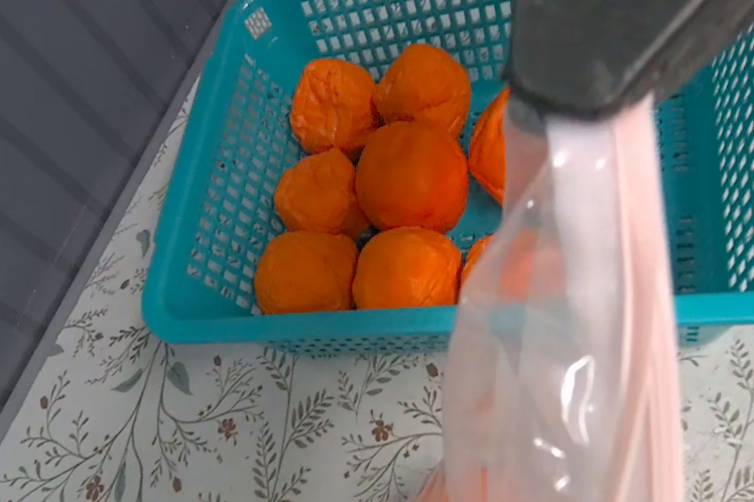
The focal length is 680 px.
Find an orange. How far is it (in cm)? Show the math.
Pixel: (411, 179)
Endpoints: (357, 173), (467, 178)
Size in the image = sqrt((467 - 357)^2 + (178 - 173)^2) = 110 px
Physical size: about 6.9 cm
Depth = focal length * physical size / size in the image = 680 * 6.9 / 110 = 42.7 cm
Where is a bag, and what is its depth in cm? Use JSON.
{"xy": [593, 360], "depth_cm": 9.3}
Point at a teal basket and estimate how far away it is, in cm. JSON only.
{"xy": [747, 141], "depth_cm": 36.4}
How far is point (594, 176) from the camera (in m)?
0.090
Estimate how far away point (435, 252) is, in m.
0.387
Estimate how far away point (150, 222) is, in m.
0.571
